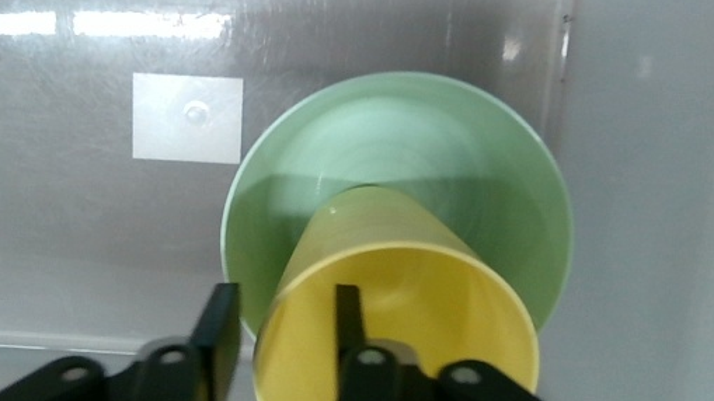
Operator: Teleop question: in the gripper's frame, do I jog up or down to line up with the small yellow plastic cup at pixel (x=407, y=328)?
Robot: down
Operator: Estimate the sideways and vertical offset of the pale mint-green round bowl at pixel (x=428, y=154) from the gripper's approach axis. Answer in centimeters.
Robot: 5.6 cm to the right and 4.7 cm up
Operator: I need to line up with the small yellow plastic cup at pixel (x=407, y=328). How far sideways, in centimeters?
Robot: 4.6 cm to the right
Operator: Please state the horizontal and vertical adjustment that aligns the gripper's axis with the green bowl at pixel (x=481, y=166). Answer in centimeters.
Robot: 7.7 cm to the right and 4.3 cm up
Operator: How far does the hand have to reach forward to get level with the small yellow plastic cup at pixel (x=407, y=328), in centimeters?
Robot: about 5.1 cm
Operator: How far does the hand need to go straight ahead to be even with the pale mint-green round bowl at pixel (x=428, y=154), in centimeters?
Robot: about 6.8 cm
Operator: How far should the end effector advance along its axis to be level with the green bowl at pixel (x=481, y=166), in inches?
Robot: about 2.4 in
